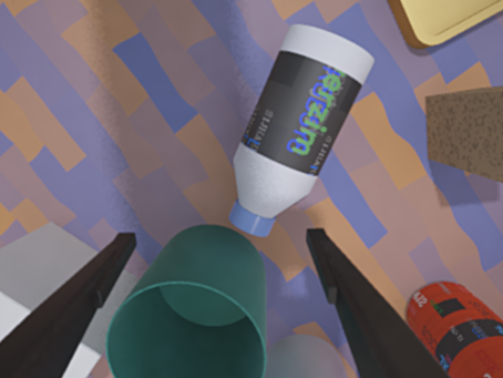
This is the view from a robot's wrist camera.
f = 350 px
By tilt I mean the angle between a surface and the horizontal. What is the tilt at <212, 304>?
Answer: 0 deg.
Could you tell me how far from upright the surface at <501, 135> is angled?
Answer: 0 deg.
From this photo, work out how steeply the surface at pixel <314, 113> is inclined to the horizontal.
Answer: 10 deg.
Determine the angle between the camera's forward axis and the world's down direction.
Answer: 13 deg.
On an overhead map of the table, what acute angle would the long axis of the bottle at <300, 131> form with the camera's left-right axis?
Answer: 67 deg.
